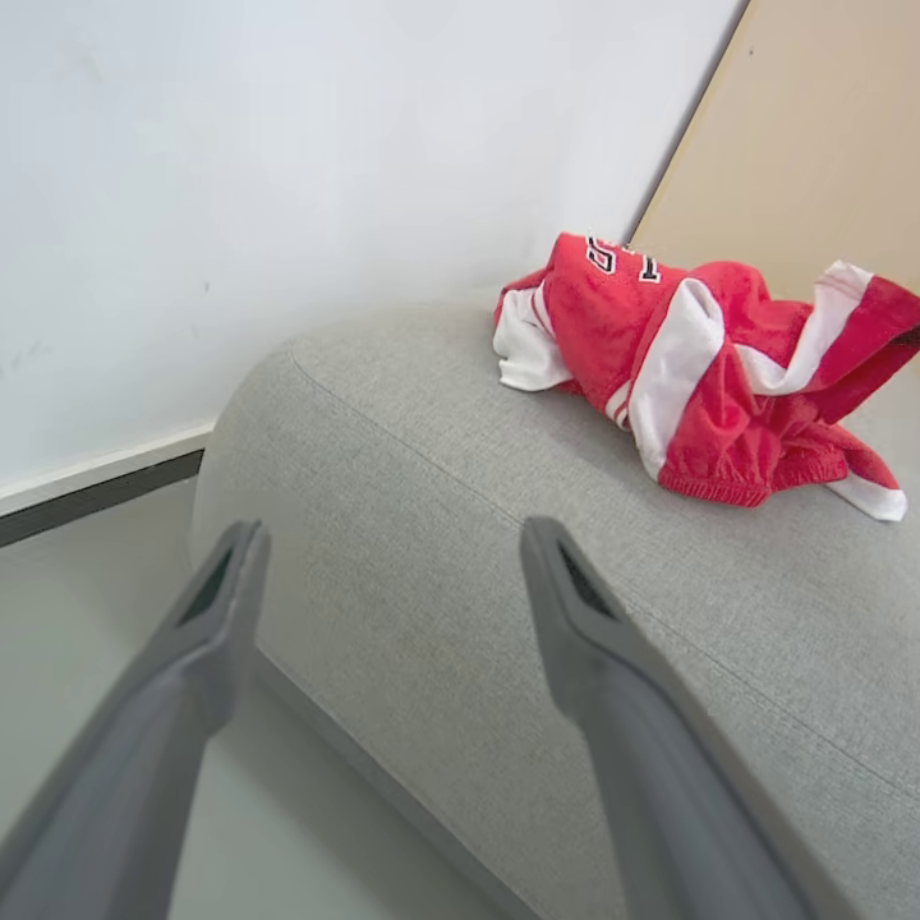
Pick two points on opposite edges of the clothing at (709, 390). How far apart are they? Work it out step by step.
Actual size ~ 14.7 cm
Endpoints: (699, 498), (723, 262)
Size in the image = sqrt((723 - 699)**2 + (498 - 262)**2) = 237 px
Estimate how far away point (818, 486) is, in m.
0.423
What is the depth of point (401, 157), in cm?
76.3
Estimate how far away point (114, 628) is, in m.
0.595
